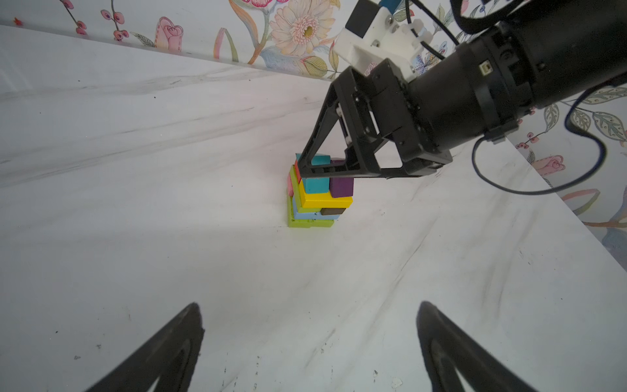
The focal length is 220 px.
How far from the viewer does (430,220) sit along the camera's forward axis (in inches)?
14.52

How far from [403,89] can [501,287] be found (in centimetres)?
35.1

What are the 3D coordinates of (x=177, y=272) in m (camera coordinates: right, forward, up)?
(-0.138, 0.228, -0.079)

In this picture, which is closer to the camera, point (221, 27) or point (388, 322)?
point (388, 322)

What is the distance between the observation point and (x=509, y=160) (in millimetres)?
560

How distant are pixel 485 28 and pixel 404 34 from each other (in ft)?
0.21

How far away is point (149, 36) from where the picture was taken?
17.06 inches

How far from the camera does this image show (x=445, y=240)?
35.4cm

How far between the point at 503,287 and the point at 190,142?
1.672 ft

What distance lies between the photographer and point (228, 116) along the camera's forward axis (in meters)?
0.37

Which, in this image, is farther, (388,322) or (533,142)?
(533,142)

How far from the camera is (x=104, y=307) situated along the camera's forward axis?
7.75 inches

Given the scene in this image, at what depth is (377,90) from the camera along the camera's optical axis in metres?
0.15

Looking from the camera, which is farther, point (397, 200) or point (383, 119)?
point (397, 200)

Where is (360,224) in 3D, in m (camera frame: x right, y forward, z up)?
(0.074, 0.324, -0.047)

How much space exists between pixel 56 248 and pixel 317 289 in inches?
10.32

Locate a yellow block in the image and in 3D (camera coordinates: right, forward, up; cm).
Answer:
(326, 200), at (1.8, 25.5, -1.1)

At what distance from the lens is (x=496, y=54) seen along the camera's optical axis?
0.415 feet
